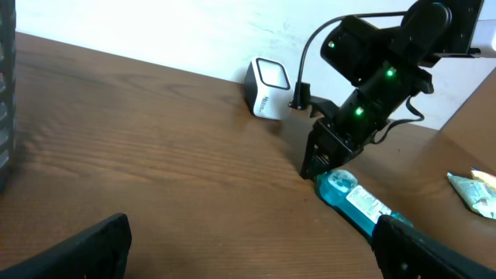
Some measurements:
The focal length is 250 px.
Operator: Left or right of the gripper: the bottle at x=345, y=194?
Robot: right
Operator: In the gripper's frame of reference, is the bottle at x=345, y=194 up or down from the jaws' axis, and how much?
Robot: 15.3 centimeters down
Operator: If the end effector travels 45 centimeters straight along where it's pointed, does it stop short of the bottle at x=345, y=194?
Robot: no
